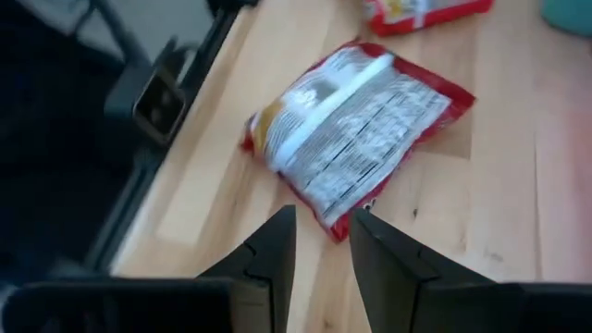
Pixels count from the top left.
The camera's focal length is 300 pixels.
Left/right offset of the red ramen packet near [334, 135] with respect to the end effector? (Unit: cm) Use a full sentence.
The sideways correction needed to align the end effector with the red ramen packet near [334, 135] is 1.4 centimetres to the right.

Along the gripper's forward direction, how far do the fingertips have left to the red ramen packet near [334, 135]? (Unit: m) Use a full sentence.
To be level with the red ramen packet near [334, 135], the gripper must still advance 0.090 metres.

